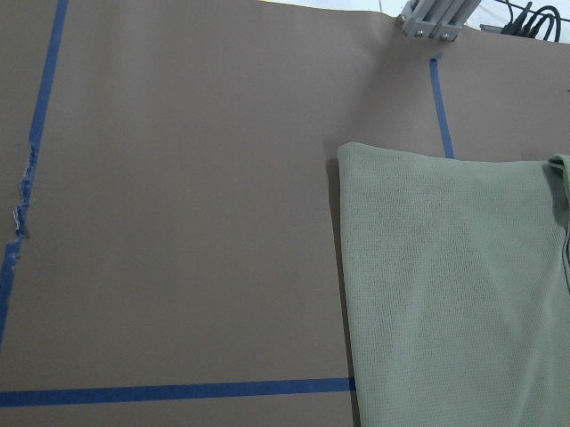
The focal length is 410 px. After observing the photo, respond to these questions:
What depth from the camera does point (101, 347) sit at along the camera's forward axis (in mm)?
305

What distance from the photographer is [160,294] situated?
12.86 inches

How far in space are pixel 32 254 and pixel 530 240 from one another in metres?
0.450

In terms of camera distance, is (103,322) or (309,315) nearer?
(103,322)

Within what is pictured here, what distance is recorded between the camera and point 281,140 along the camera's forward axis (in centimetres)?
39.9

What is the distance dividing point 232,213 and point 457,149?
250 millimetres

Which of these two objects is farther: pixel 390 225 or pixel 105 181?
pixel 390 225

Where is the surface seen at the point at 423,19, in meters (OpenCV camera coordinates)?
(0.153, -0.219, 0.460)

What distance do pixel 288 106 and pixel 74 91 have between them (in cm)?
19.8

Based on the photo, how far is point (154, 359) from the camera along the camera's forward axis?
30.8 centimetres

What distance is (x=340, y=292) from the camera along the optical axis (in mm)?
356

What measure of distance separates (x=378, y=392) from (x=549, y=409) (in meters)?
0.155

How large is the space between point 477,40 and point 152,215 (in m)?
0.437

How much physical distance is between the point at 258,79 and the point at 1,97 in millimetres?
231

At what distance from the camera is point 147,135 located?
373 millimetres

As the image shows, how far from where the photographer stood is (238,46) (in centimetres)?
42.9

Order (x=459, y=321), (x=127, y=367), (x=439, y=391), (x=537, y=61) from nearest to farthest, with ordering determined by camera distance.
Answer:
1. (x=127, y=367)
2. (x=439, y=391)
3. (x=459, y=321)
4. (x=537, y=61)

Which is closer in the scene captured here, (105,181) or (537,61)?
(105,181)

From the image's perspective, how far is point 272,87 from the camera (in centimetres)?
41.9

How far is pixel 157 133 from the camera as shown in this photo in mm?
376

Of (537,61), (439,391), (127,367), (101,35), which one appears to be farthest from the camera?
(537,61)

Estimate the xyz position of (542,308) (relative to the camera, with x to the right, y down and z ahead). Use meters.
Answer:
(0.240, 0.086, 0.385)

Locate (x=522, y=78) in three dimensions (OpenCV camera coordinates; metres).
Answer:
(0.285, -0.165, 0.497)
